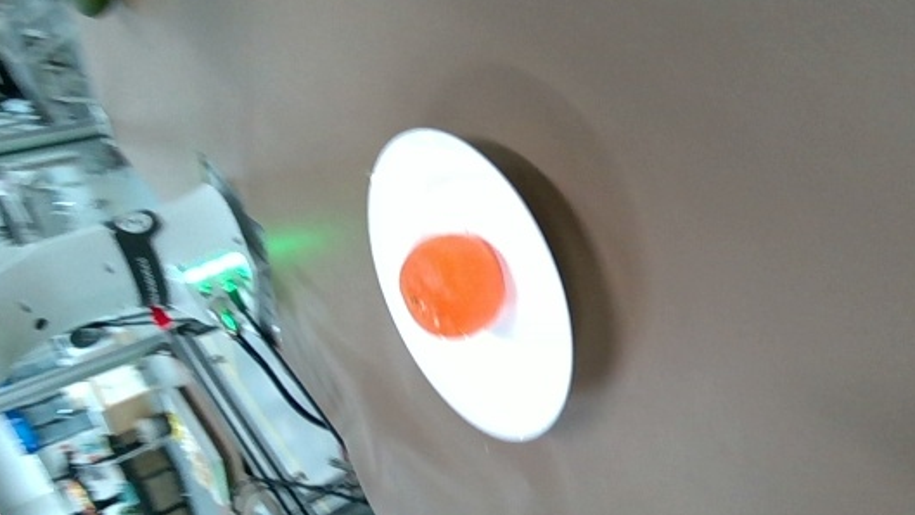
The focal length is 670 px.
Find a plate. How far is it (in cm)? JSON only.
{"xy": [504, 375], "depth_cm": 48.1}
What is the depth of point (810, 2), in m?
0.254
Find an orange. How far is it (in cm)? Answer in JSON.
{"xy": [450, 277], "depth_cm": 44.3}
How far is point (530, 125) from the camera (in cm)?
39.6
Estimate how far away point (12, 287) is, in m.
0.734
